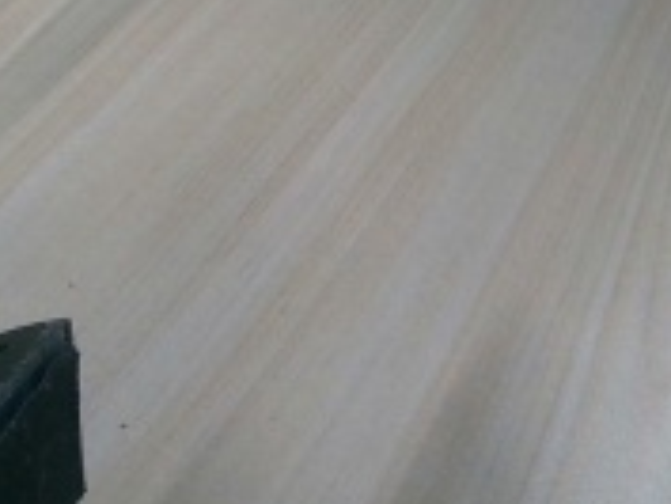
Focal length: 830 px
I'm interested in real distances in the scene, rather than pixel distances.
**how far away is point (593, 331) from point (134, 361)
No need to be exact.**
8 centimeters.

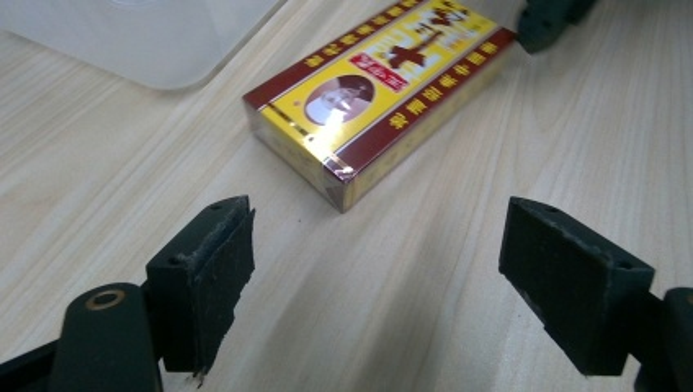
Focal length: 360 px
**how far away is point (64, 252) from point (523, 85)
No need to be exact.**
22 centimeters.

